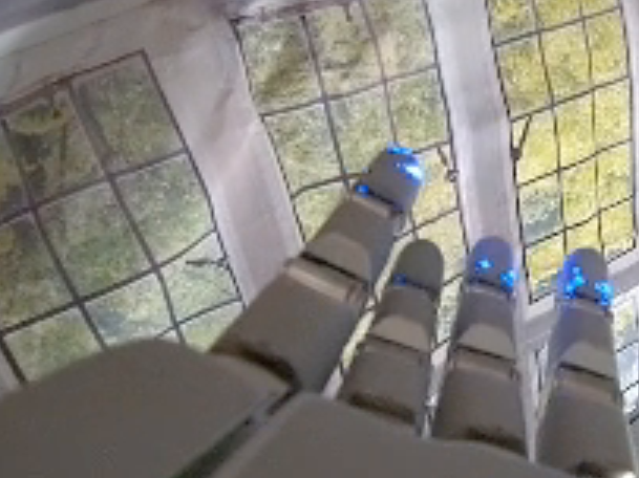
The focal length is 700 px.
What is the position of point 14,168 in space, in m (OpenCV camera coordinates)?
(-0.202, -0.045, 0.605)

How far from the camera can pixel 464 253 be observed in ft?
2.37

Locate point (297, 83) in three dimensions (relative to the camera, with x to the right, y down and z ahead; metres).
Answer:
(-0.011, -0.115, 0.608)

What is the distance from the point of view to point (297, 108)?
61.5 cm

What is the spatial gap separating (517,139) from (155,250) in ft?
1.11

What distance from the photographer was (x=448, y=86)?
0.65 metres

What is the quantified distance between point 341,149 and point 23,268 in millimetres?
242

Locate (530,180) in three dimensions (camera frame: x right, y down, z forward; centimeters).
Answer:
(21.8, -5.9, 71.6)

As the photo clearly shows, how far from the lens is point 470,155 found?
0.68 metres

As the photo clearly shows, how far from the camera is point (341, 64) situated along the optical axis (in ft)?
2.00

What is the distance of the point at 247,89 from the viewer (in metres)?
0.60

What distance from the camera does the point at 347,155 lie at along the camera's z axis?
643 mm

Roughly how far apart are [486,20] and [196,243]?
0.31 meters

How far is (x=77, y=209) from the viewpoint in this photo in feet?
1.94

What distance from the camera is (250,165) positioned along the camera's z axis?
61.5 cm
